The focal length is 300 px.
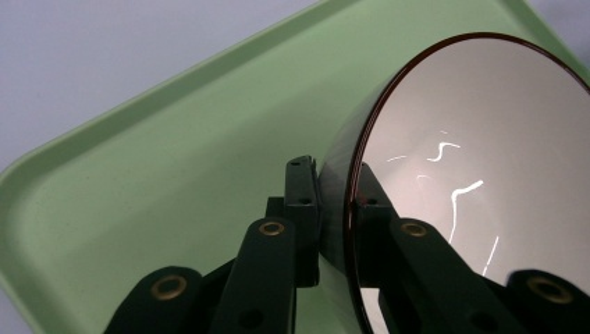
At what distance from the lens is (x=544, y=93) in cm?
15.1

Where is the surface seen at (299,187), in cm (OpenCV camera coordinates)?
(0.1, 0.6, 9.2)

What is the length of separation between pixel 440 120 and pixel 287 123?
0.338 ft

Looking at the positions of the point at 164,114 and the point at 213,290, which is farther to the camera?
the point at 164,114

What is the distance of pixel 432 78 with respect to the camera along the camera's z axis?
0.465 feet

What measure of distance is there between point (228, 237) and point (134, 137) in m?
0.080

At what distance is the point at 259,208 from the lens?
19.5 centimetres

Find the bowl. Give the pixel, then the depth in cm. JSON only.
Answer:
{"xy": [480, 173], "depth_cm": 17.6}

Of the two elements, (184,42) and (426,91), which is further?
(184,42)

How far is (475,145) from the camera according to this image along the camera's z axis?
0.566ft

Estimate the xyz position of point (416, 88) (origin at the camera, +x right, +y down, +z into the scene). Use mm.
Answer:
(59, -38, 146)

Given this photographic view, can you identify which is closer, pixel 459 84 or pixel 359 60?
pixel 459 84

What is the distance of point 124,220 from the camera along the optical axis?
0.531 feet

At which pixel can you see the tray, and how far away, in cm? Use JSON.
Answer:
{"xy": [139, 209], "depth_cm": 16.4}

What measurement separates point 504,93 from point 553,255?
9.1 centimetres

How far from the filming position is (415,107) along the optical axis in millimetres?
157

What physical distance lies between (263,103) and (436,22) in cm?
17.6

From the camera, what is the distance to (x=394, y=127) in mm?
161

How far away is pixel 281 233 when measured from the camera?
71mm
